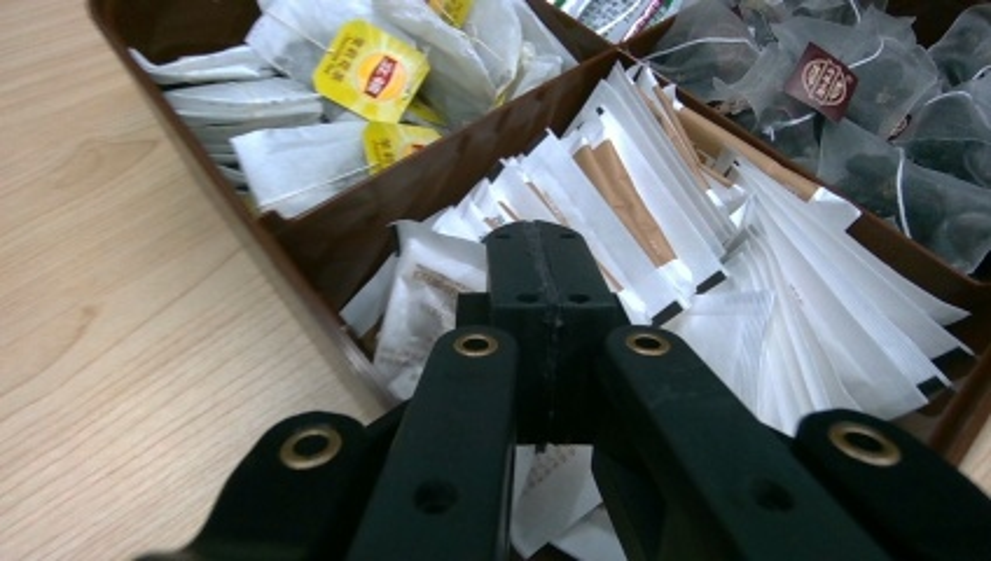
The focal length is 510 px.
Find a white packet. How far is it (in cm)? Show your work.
Position in the image: (305, 164)
Endpoints: (249, 175), (366, 164)
Size in pixels = √((366 − 249)² + (175 − 164)²) = 118 px
True size ≈ 3.1 cm
Depth = focal length × true size ÷ size in pixels = 510 × 3.1 ÷ 118 = 13.4 cm
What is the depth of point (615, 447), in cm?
7.8
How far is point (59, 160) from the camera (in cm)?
19.4
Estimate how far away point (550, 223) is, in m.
0.131
